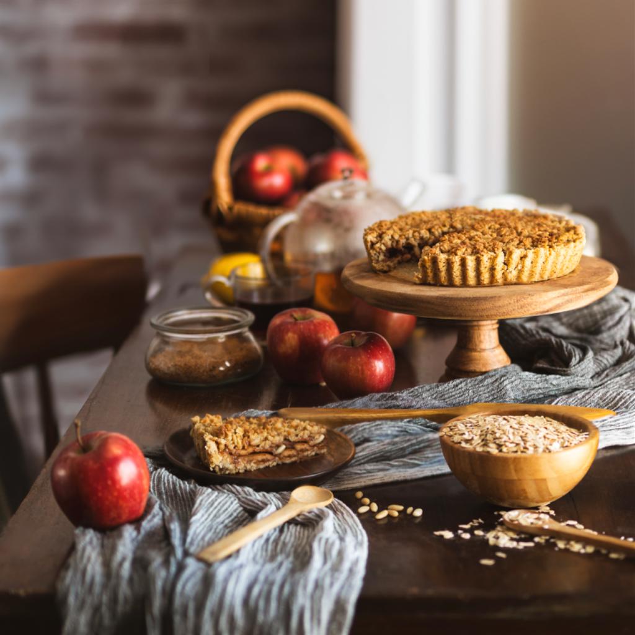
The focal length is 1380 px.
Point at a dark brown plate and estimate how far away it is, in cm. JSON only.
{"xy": [264, 475], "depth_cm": 118.3}
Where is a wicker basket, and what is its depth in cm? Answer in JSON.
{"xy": [221, 193], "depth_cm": 198.9}
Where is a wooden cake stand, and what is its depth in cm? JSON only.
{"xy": [479, 306], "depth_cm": 132.6}
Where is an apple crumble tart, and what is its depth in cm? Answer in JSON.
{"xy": [476, 245], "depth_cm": 138.2}
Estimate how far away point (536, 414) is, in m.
1.211
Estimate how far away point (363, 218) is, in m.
1.658
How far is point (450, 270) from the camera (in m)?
1.363
